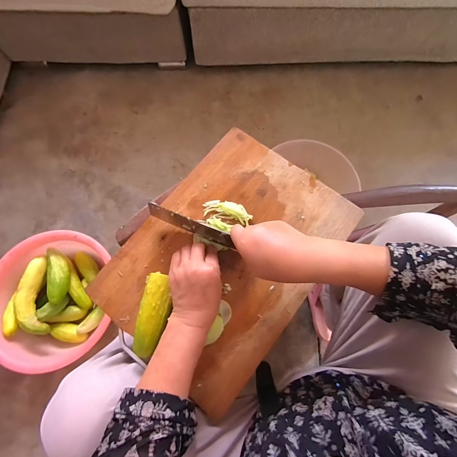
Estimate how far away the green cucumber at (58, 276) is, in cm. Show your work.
Edges: (56, 249), (56, 305)
Actual size ≈ 16.3 cm
Size in the image = 305 - 249 = 56 px
Focal length ≈ 240 px
Depth = focal length × actual size / size in the image = 240 × 16.3 / 56 = 69.9 cm
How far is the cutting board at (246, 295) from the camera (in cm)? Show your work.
Edges: (336, 192), (192, 399)
Actual size ≈ 42.5 cm
Size in the image = √((336 - 192)² + (399 - 192)²) = 252 px
Depth = focal length × actual size / size in the image = 240 × 42.5 / 252 = 40.5 cm
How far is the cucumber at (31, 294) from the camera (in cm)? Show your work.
Edges: (34, 258), (38, 335)
Actual size ≈ 21.6 cm
Size in the image = √((38 - 34)² + (335 - 258)²) = 77 px
Depth = focal length × actual size / size in the image = 240 × 21.6 / 77 = 67.3 cm
